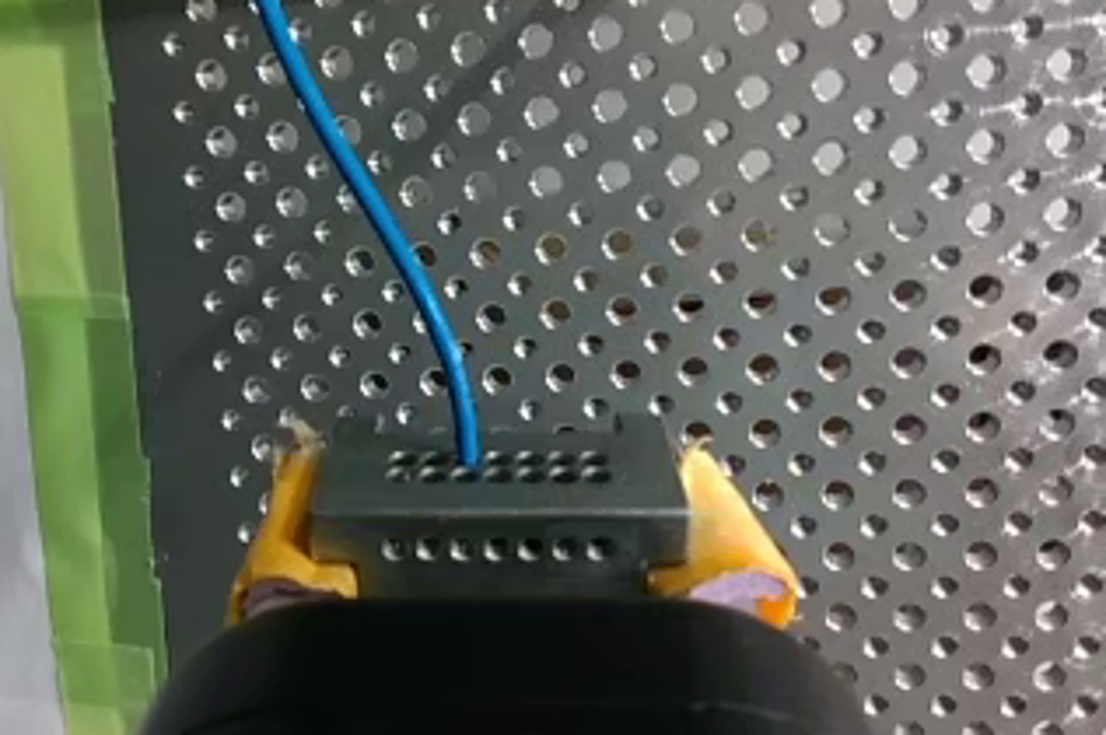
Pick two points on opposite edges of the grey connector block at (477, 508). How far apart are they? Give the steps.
Physical size ~ 4.1 cm
Endpoints: (312, 510), (683, 506)
Size in pixels = sqrt((683 - 312)**2 + (510 - 506)**2) = 371 px
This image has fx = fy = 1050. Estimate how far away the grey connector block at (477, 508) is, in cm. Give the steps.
Distance from the camera = focal length * physical size / size in pixels = 1050 * 4.1 / 371 = 11.6 cm
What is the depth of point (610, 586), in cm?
11.8
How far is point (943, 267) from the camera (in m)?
0.30
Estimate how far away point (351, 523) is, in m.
0.12
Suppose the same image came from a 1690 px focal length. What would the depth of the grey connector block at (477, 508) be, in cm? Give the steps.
Distance from the camera = focal length * physical size / size in pixels = 1690 * 4.1 / 371 = 18.7 cm
